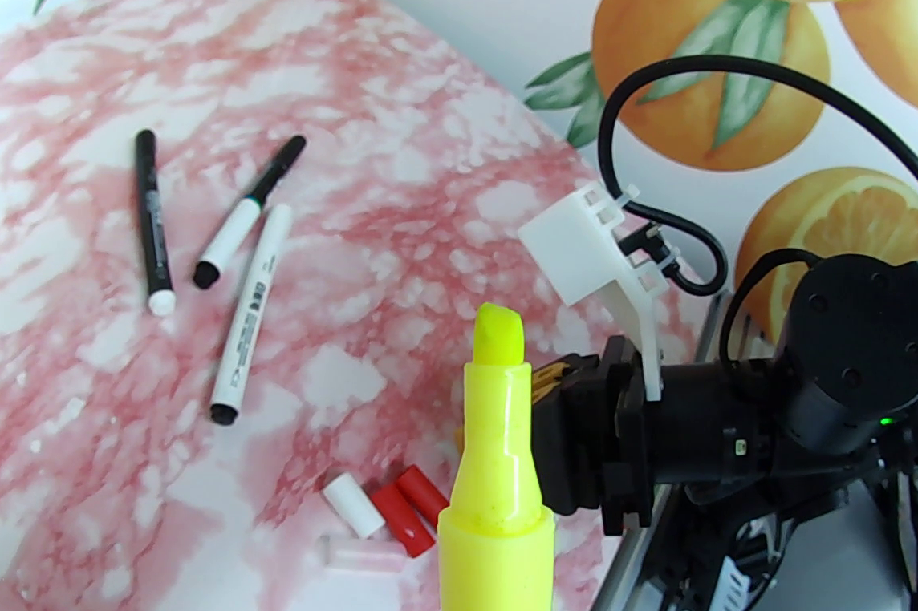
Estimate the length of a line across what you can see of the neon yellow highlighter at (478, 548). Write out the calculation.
Actual size ~ 1.5 cm
Edges: (438, 548), (554, 548)
Size in the image = 554 - 438 = 116 px
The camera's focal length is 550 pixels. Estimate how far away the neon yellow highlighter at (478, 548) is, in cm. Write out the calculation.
Depth = focal length * actual size / size in the image = 550 * 1.5 / 116 = 7.1 cm
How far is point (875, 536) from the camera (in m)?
0.598
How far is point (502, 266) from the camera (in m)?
0.401
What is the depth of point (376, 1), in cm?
51.7
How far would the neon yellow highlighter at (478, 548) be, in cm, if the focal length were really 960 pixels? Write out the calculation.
Depth = focal length * actual size / size in the image = 960 * 1.5 / 116 = 12.4 cm
